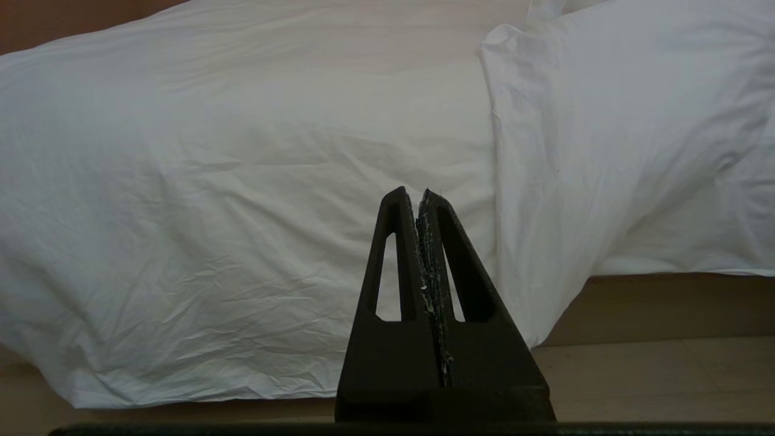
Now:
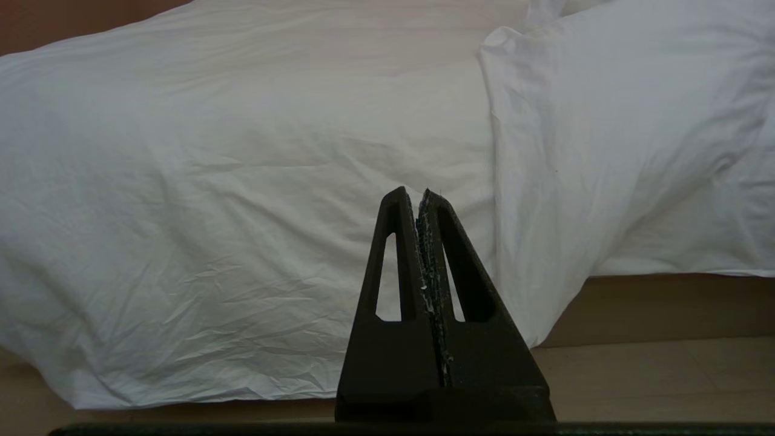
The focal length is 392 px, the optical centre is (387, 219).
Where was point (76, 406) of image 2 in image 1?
[76, 405]
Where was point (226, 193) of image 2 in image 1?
[226, 192]
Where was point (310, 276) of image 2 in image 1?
[310, 275]
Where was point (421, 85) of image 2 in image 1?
[421, 83]
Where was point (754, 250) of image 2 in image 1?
[756, 249]
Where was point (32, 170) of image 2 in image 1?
[31, 169]
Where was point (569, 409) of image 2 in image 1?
[569, 408]
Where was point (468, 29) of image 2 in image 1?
[469, 27]
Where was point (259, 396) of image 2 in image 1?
[259, 395]
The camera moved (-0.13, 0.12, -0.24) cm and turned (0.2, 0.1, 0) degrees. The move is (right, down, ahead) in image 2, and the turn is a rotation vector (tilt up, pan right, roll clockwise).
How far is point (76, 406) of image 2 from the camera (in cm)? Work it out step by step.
Match in image 1: (76, 405)
Lens distortion: small
Without the rotation = (76, 405) rotated by (-0.2, -0.1, 0) degrees = (74, 407)
Shift in x = 74 − 76 = -2 px, too small to triangulate
Estimated depth ≈ 58.7 cm
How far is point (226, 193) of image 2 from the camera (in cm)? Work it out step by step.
Match in image 1: (226, 192)
Lens distortion: small
Without the rotation = (226, 192) rotated by (-0.2, -0.1, 0) degrees = (225, 193)
Shift in x = 225 − 226 = -1 px, too small to triangulate
Estimated depth ≈ 51.3 cm
